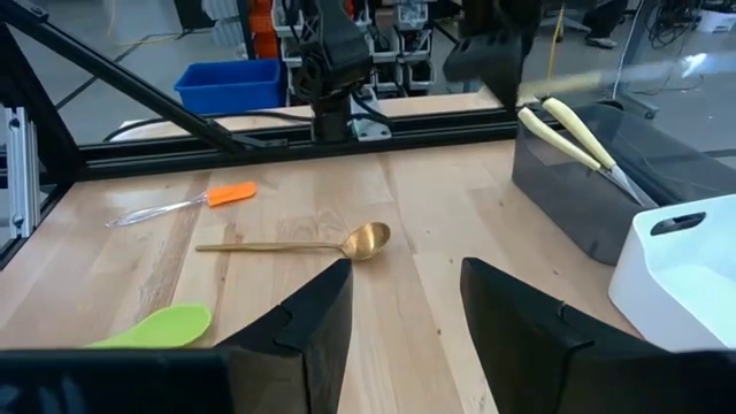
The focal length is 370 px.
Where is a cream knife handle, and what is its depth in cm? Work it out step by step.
Location: (560, 110)
Opposite edges: (548, 99), (614, 164)
Apparent size = sqrt((614 - 548)^2 + (164 - 99)^2) = 93 px
Physical size: about 10.5 cm
Depth = focal length * physical size / apparent size = 370 * 10.5 / 93 = 41.8 cm
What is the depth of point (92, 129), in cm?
229.6
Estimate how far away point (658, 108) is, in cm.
253.9
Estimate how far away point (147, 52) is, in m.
3.353
